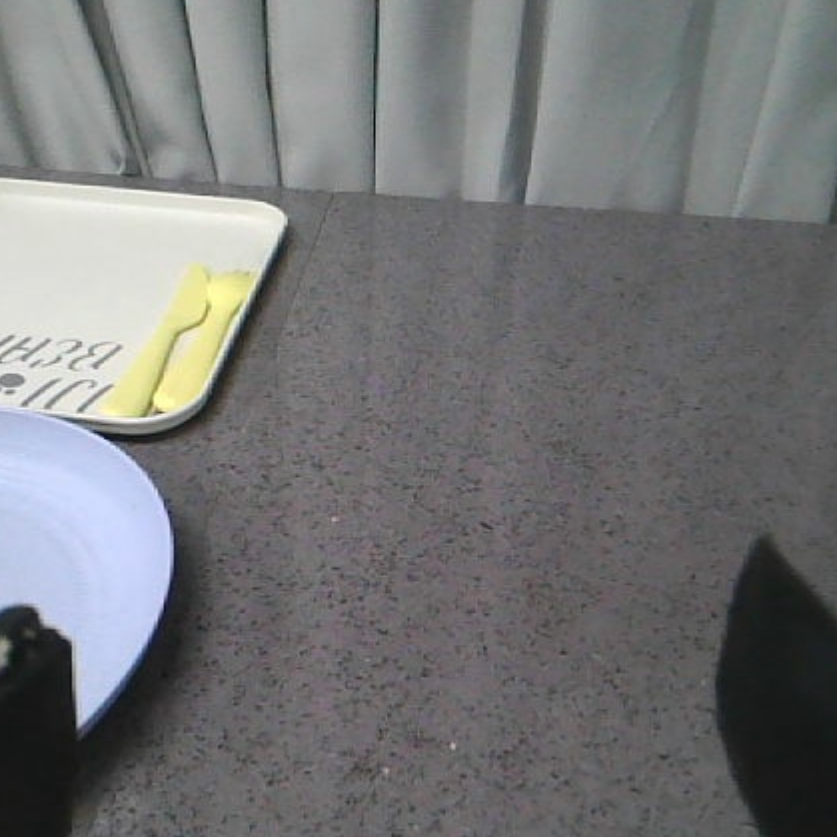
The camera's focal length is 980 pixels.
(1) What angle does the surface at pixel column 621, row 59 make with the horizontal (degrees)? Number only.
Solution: 87
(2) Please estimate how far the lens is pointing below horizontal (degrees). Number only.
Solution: 36
